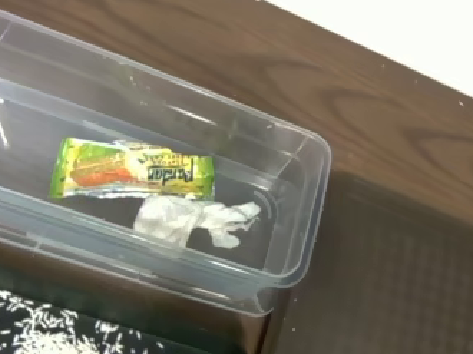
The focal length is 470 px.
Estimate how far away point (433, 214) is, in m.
0.508
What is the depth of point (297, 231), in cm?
35.8
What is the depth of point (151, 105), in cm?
38.6
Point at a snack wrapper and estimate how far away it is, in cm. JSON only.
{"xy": [128, 168], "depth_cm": 41.1}
